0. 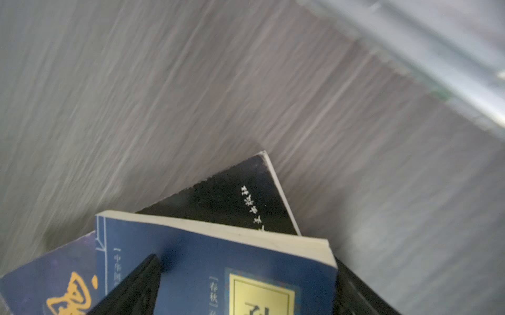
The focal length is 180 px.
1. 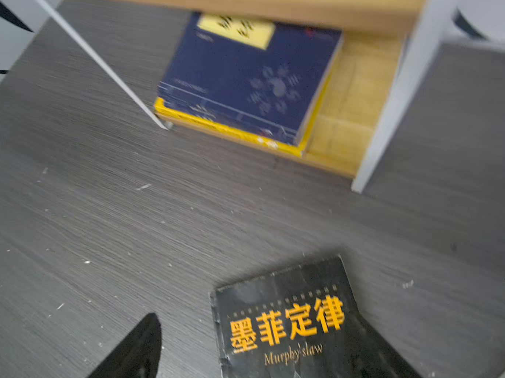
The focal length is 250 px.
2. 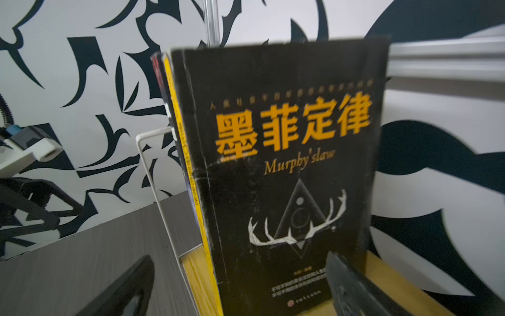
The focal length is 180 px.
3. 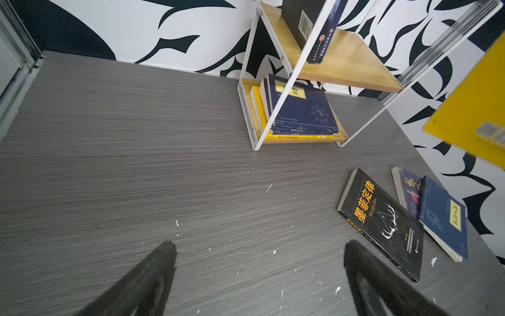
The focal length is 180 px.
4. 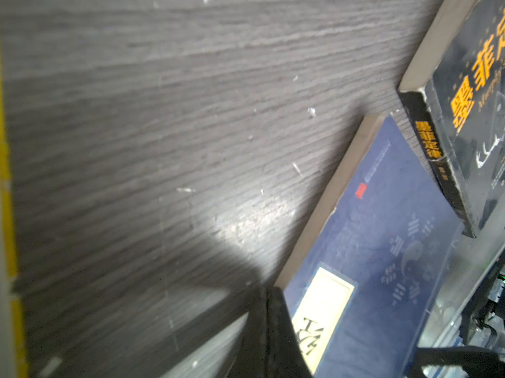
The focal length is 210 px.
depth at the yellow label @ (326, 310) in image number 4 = 108 mm
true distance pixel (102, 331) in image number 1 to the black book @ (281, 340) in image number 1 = 216 mm
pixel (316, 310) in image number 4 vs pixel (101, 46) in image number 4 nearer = pixel (101, 46) in image number 4
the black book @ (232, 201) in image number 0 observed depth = 98 mm
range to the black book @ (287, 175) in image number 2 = 129 mm
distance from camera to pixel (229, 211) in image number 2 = 122 mm
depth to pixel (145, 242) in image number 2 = 484 mm
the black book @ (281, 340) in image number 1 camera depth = 248 mm
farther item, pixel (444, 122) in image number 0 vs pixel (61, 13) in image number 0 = pixel (61, 13) in image number 0
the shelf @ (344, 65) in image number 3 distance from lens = 333 mm
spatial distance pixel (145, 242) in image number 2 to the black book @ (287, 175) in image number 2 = 503 mm
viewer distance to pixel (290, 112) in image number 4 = 86 mm
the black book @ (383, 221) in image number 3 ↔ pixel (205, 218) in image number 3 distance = 414 mm
